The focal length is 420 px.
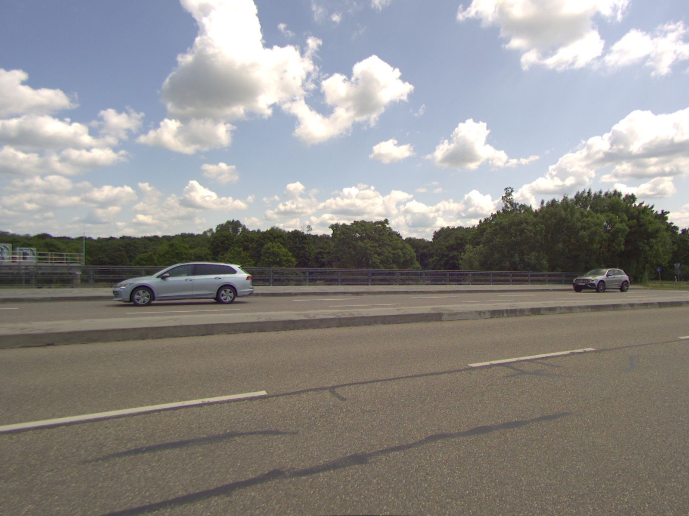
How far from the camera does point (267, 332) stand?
25.2ft

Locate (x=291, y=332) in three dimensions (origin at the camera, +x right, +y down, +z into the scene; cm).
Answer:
(-96, 130, 777)

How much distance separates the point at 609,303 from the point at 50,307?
16.8 m

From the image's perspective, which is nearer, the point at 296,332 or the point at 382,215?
the point at 296,332

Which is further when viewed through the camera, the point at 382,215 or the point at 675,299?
the point at 382,215

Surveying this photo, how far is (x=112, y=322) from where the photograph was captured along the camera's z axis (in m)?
7.20

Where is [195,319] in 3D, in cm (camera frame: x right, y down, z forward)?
(-266, 107, 777)

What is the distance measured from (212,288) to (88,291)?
19.6 ft

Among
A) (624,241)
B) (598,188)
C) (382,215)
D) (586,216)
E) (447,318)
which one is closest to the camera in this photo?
(447,318)

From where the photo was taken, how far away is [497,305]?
1114cm

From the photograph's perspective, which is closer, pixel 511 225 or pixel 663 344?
pixel 663 344

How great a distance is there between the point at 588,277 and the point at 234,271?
2487 cm

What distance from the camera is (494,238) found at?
127ft

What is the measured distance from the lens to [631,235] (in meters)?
42.0

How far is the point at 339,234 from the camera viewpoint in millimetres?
75701

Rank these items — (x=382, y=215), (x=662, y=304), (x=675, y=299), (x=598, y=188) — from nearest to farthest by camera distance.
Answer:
(x=662, y=304) < (x=675, y=299) < (x=598, y=188) < (x=382, y=215)

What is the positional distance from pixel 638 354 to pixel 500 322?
10.5ft

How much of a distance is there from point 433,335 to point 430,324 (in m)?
1.10

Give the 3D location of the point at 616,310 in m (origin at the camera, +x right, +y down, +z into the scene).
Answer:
(7.86, 1.47, 11.85)

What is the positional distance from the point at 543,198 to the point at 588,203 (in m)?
5.59

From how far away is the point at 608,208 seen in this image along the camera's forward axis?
40408mm

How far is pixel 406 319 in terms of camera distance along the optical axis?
9.30 metres

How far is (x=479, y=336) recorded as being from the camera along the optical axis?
766 cm
